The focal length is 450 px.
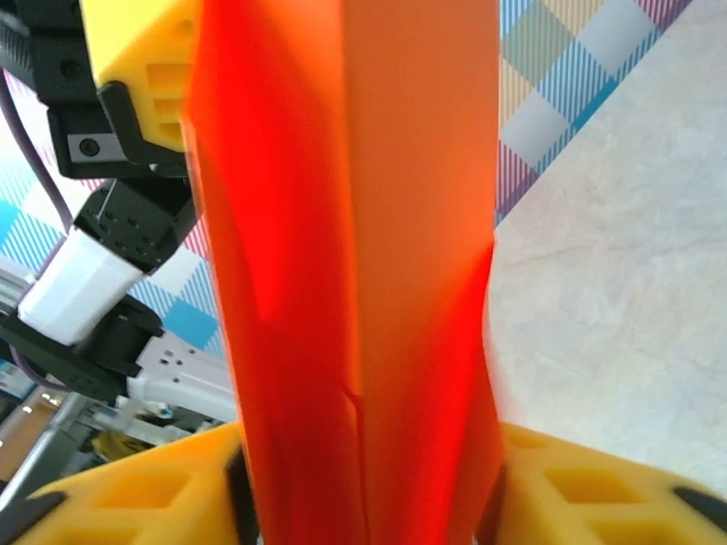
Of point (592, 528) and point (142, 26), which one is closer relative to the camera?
point (592, 528)

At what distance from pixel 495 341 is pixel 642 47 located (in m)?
0.518

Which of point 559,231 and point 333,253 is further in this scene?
point 559,231

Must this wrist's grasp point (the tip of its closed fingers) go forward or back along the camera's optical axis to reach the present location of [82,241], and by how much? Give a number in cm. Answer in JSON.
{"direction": "forward", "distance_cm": 19.1}

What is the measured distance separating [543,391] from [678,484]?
0.417 metres

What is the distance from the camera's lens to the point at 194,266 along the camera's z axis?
66.2 centimetres

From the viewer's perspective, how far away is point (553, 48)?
662 mm

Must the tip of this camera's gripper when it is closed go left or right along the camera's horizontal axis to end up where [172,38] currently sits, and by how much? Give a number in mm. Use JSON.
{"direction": "left", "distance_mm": 36}

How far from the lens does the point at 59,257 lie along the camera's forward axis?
0.999 ft

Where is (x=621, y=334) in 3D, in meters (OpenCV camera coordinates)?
(0.242, 0.055, 0.406)

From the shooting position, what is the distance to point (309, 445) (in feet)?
0.220

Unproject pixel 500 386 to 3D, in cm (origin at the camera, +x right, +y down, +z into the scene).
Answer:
(16.0, 12.6, 50.0)

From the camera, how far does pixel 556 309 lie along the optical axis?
0.493 meters

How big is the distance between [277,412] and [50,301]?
0.351 m

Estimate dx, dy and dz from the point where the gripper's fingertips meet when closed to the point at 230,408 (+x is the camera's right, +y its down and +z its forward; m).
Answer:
(-0.123, 0.092, 0.328)

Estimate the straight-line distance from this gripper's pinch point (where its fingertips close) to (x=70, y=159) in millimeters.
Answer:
140

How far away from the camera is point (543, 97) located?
0.687 meters

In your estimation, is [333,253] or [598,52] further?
[598,52]

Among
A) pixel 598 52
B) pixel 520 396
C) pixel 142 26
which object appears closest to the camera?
pixel 142 26

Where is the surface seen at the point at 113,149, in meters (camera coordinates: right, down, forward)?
(-0.086, -0.044, 0.155)

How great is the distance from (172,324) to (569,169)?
0.630 metres

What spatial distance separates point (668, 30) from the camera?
60.2 cm

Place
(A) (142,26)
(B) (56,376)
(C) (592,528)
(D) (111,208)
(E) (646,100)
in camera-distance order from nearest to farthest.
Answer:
(C) (592,528) < (A) (142,26) < (D) (111,208) < (B) (56,376) < (E) (646,100)

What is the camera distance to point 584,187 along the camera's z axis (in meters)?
0.567

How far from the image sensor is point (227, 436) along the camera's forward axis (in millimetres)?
81

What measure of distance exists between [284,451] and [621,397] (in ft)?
1.283
